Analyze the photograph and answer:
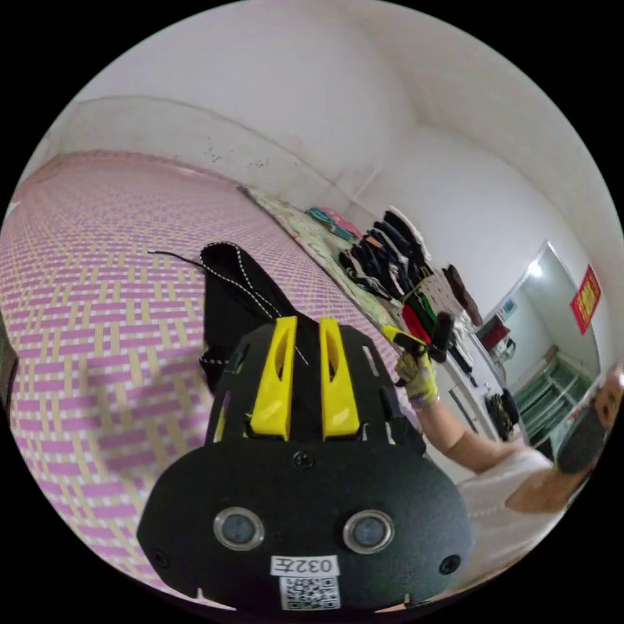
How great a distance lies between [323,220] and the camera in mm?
1565

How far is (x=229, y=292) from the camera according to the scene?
13.18 inches

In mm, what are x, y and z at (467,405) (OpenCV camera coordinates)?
(1286, 726, 1110)

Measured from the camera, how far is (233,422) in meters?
0.061

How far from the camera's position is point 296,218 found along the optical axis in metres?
1.218

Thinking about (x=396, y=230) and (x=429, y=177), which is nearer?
(x=396, y=230)

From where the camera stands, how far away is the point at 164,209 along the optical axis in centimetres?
42.2

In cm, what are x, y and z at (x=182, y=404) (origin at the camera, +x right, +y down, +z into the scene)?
(-15.4, 9.9, 16.7)

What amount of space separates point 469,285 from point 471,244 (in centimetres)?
36.9

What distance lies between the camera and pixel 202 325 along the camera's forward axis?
26.3 cm

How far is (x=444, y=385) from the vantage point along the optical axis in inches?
50.83

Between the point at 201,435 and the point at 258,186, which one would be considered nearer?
the point at 201,435

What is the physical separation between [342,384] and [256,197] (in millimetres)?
1438

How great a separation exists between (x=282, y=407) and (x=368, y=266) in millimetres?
835

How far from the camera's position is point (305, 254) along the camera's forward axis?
86.1 cm

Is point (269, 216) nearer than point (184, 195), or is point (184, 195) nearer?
point (184, 195)

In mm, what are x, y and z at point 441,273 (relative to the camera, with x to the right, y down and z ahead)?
(538, -195, 658)

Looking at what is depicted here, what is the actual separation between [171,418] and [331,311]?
492 mm

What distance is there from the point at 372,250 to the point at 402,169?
1513mm

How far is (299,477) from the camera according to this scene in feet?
0.135

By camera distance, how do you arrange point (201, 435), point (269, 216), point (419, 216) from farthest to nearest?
point (419, 216) → point (269, 216) → point (201, 435)

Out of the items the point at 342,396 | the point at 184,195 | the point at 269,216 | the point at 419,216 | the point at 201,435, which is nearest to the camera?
the point at 342,396

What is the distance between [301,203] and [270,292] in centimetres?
162.4
